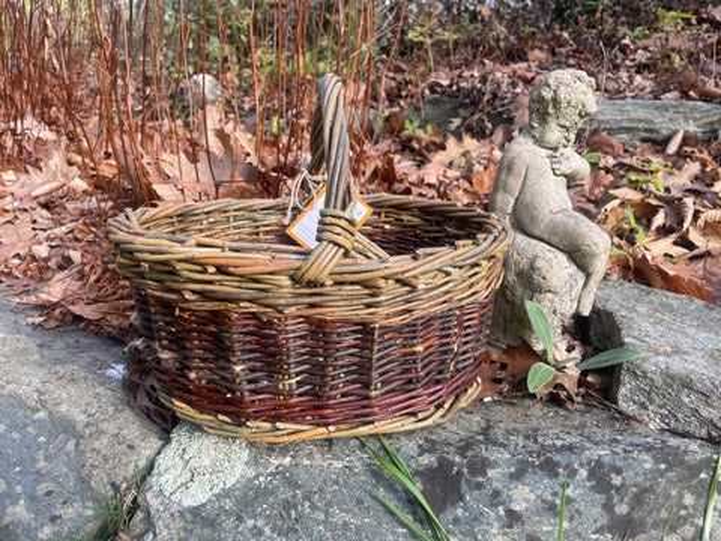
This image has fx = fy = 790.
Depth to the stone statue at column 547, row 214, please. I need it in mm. About 932 millimetres.
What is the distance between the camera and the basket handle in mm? About 738 millimetres.
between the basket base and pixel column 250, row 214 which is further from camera Pixel column 250, row 214.
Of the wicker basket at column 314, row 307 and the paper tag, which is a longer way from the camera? The paper tag.
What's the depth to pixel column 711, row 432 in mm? About 831 millimetres.
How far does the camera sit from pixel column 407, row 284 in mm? About 736 millimetres.
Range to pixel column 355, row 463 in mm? About 787 millimetres.
